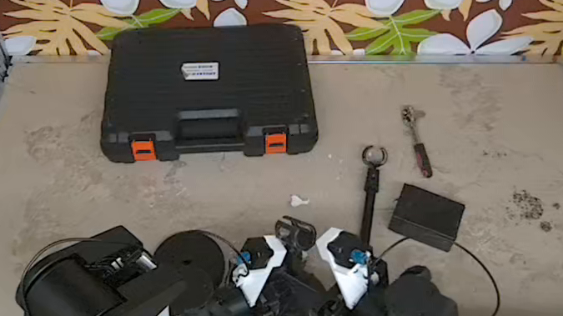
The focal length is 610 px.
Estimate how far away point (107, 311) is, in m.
0.512
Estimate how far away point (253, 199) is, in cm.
103.2
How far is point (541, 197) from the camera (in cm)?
103.6
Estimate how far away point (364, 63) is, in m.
1.240
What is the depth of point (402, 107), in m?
1.145
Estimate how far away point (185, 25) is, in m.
1.209
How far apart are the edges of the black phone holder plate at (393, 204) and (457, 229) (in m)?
0.105
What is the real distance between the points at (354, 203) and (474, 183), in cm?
21.5
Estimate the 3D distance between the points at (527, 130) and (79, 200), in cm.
81.5
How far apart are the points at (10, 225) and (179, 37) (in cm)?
45.5
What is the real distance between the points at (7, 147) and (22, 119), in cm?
6.8
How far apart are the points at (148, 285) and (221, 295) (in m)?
0.254
